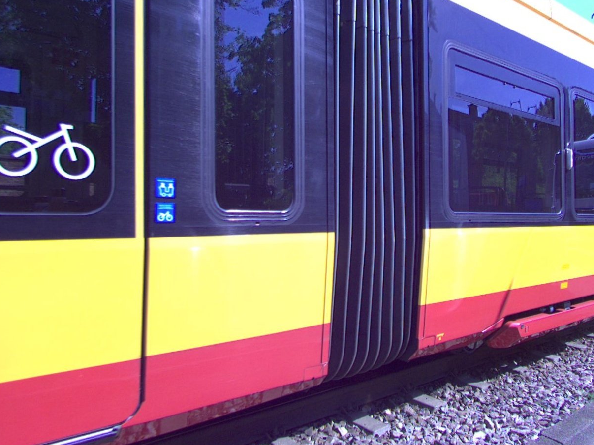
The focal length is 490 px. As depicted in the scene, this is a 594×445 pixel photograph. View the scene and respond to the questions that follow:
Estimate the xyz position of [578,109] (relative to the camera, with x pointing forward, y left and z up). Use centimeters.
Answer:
(647, -389, 151)

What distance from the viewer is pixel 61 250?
6.48 ft

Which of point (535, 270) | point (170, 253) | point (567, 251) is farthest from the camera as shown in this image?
point (567, 251)

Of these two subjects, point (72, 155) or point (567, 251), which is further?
point (567, 251)

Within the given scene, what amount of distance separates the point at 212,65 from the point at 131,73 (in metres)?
0.51

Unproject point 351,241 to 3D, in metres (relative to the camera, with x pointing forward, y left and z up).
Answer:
(2.87, -0.33, -0.11)

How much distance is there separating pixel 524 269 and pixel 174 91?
3383 millimetres

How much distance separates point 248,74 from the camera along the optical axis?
2653 mm

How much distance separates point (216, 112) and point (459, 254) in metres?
2.02

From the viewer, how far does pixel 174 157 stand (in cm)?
242

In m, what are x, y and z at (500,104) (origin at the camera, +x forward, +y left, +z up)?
(3.89, -1.68, 0.94)

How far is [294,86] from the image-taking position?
108 inches

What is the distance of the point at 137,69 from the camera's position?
6.91 ft

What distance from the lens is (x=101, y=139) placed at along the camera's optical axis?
6.63ft

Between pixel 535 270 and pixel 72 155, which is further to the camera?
pixel 535 270

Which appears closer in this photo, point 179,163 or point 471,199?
point 179,163

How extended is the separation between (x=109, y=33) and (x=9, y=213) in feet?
2.58

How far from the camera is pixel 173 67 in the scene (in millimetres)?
2395

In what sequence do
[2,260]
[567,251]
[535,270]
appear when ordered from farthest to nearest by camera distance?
[567,251] → [535,270] → [2,260]

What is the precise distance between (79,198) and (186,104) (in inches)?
27.4

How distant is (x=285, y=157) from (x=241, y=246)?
54 cm

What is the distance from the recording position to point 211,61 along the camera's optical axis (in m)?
2.51

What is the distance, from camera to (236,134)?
2587 mm
